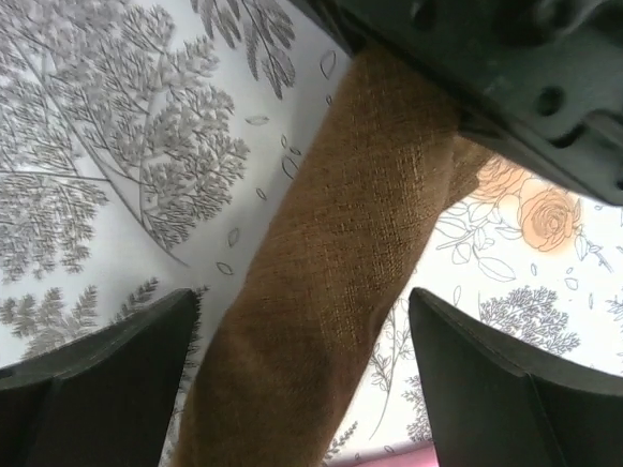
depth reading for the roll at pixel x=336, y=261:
12.3 centimetres
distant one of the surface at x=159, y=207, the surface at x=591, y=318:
the surface at x=591, y=318
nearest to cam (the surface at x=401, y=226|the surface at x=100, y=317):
the surface at x=401, y=226
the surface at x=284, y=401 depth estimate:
13.1 centimetres
